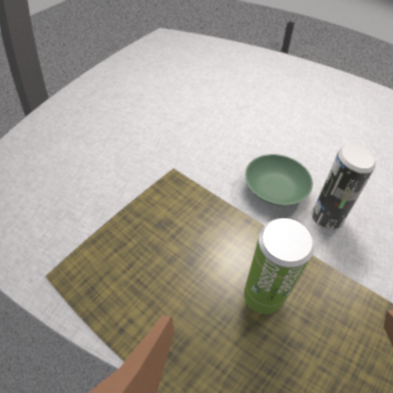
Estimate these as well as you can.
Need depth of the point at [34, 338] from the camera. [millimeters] 1026
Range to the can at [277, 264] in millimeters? 255
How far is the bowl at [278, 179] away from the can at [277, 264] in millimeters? 266
